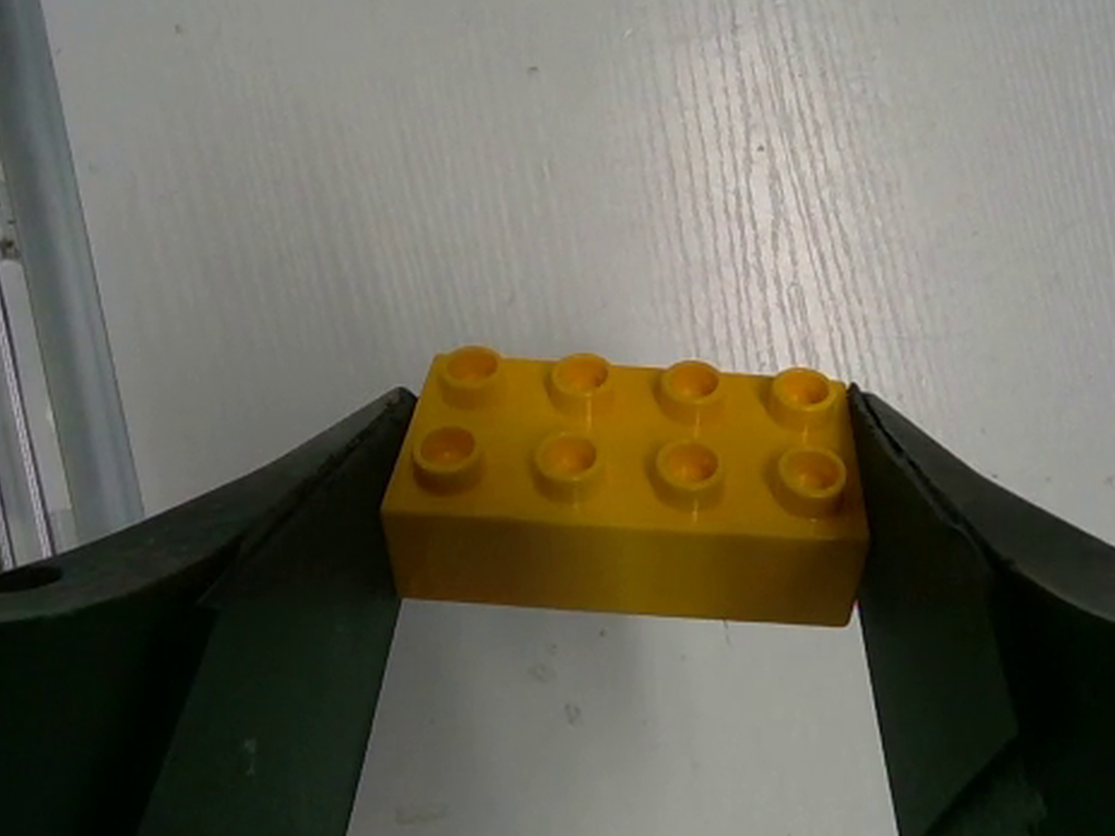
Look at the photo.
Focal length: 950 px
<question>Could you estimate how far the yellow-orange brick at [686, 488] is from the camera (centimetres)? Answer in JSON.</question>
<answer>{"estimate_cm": 12.0}</answer>
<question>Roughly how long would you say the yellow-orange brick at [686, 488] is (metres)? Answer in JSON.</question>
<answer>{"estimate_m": 0.063}</answer>
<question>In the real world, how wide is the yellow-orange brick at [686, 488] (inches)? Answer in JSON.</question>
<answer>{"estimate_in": 1.4}</answer>
